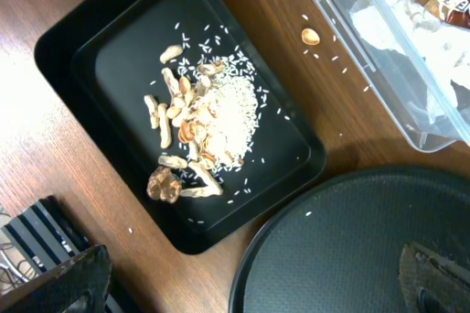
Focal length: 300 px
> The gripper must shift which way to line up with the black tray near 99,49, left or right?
Left.
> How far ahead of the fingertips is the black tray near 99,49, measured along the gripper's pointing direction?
273 millimetres.
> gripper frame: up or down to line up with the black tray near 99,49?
Up.
